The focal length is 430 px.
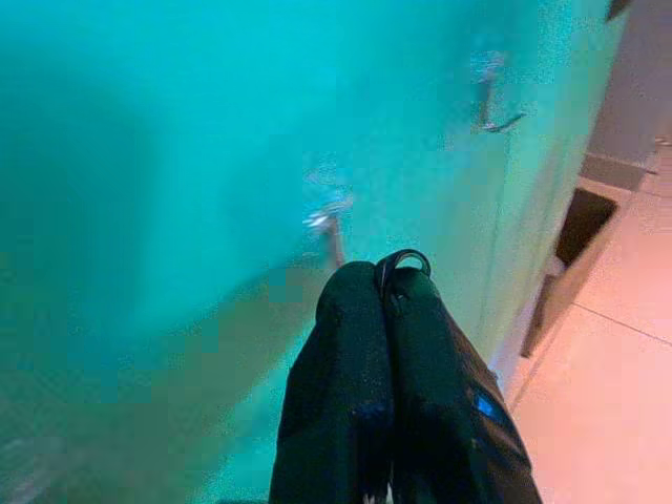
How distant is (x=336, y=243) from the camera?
121 mm

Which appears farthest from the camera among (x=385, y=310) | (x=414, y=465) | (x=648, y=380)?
(x=648, y=380)

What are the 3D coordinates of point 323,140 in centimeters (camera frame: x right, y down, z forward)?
(-0.4, -2.6, 10.0)

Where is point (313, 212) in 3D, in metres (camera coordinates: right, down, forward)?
(-0.006, -0.010, 0.108)

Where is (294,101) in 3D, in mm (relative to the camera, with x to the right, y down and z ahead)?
(-9, -31, 89)

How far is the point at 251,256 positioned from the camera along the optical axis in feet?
0.318

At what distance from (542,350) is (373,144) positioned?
958 mm

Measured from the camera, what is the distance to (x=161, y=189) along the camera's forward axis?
73 mm

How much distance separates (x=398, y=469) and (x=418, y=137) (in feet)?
0.333

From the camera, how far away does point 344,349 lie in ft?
0.230

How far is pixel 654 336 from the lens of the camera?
3.004 ft

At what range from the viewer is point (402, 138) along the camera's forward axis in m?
0.128

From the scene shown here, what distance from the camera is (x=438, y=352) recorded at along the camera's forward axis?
0.220 feet

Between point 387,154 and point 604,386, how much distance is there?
98.8cm

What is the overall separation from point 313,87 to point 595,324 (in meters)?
1.044

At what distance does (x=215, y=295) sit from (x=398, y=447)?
5.0 cm

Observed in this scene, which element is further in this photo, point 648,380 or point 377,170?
point 648,380

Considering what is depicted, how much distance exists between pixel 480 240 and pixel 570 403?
817mm

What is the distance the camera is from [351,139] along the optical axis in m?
0.108

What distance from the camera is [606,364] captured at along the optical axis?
0.908m

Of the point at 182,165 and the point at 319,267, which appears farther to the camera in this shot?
the point at 319,267

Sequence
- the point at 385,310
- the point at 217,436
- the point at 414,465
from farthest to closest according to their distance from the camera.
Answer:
the point at 217,436 → the point at 385,310 → the point at 414,465

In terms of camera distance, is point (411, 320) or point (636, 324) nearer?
point (411, 320)
